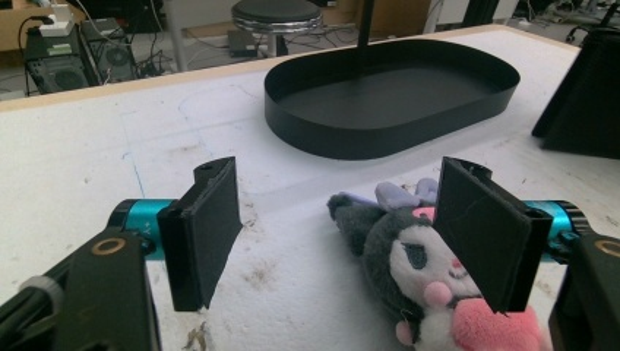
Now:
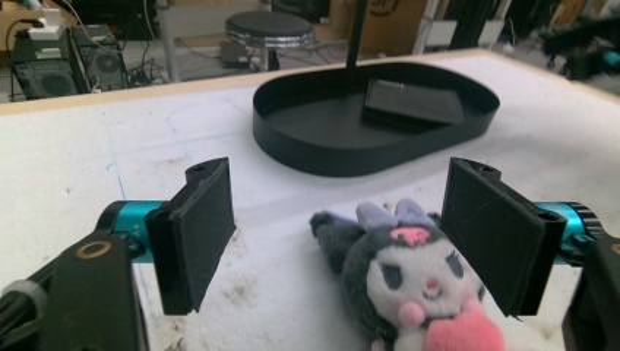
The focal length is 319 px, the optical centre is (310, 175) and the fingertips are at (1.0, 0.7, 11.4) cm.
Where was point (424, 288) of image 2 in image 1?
[450, 267]
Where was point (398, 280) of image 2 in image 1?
[422, 259]
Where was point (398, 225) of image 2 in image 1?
[420, 205]
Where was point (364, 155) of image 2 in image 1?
[382, 136]
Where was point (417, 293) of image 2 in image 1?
[443, 272]
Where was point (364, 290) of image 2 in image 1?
[388, 270]
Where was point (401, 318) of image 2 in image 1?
[427, 298]
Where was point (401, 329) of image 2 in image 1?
[427, 309]
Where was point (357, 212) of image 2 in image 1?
[376, 193]
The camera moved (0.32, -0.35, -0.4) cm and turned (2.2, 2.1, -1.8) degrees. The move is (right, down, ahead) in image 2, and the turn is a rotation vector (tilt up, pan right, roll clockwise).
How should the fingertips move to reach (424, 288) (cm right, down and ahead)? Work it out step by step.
Same point in image 1: (450, 267)
Lens distortion: small
Without the rotation = (450, 267) rotated by (-2.2, -2.1, 1.8) degrees = (435, 283)
Disparity in x = 435 − 424 = 11 px
Pixels from centre = 435 − 310 = 125 px
Depth = (focal length × move right − pixels from centre × move ahead) ÷ disparity = (319 × 0.32 − 125 × (-0.4)) ÷ 11 = (102.08 − (-50)) ÷ 11 = 152.08 ÷ 11 = 13.8 cm
Right of the camera = (x − centre x) × depth ÷ focal length = (424 − 310) × 13.8 ÷ 319 = 4.9 cm
Down from the camera = (y − centre y) × depth ÷ focal length = (288 − 175) × 13.8 ÷ 319 = 4.9 cm
Offset = (right, down, depth) − fingertips = (4.9, 4.9, 13.8) − (1.0, 0.7, 11.4) = (3.9, 4.2, 2.4) cm
If I closed now, would that point be between the fingertips? no
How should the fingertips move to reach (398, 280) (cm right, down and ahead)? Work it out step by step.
Same point in image 1: (422, 259)
Lens distortion: small
Without the rotation = (422, 259) rotated by (-2.2, -2.1, 1.8) degrees = (407, 274)
Disparity in x = 407 − 398 = 9 px, too small to triangulate
Estimated depth ≈ 13.7 cm
Right of the camera = (x − centre x) × depth ÷ focal length = (398 − 310) × 13.7 ÷ 319 = 3.8 cm
Down from the camera = (y − centre y) × depth ÷ focal length = (280 − 175) × 13.7 ÷ 319 = 4.5 cm
Offset = (right, down, depth) − fingertips = (3.8, 4.5, 13.7) − (1.0, 0.7, 11.4) = (2.8, 3.8, 2.3) cm
If I closed now, would that point be between the fingertips? no
